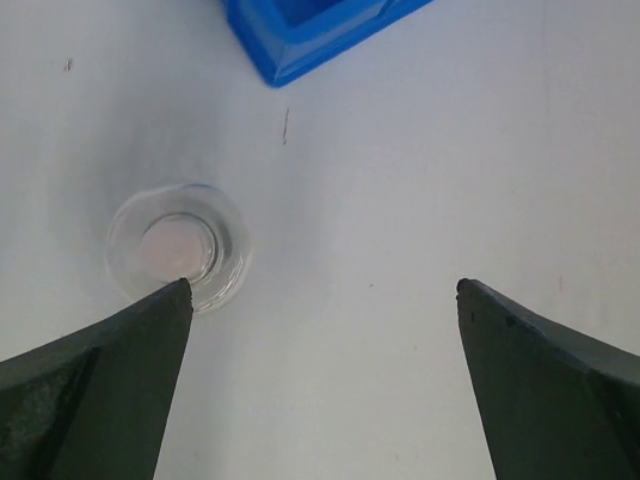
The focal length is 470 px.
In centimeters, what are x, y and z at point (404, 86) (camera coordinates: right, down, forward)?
(6.0, -10.9, 33.0)

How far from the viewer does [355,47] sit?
323 millimetres

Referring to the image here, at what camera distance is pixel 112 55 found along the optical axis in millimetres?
290

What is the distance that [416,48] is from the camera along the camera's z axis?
1.090 ft

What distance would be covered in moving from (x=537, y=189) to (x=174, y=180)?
265 mm

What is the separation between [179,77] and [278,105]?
6.5 cm

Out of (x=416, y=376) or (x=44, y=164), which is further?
(x=416, y=376)

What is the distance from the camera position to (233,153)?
0.305m

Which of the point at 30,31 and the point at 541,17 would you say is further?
the point at 541,17

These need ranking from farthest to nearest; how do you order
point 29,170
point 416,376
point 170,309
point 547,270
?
point 547,270, point 416,376, point 29,170, point 170,309

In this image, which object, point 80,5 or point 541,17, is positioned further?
point 541,17

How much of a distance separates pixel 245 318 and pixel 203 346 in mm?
32

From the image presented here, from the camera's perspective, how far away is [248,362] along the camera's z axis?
12.08 inches

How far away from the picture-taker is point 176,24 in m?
0.297

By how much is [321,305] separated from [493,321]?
0.208 m

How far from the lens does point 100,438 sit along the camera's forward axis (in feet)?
0.302

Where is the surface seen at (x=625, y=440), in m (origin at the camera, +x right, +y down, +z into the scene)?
(0.043, 0.028, 0.065)

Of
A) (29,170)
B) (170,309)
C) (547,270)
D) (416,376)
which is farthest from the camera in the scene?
(547,270)

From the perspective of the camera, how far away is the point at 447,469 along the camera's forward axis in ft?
1.104

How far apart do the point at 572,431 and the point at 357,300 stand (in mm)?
244

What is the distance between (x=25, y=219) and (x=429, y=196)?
26.1cm

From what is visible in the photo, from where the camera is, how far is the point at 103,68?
28.9 cm

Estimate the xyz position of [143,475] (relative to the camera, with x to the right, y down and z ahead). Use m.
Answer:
(-0.043, 0.057, 0.113)
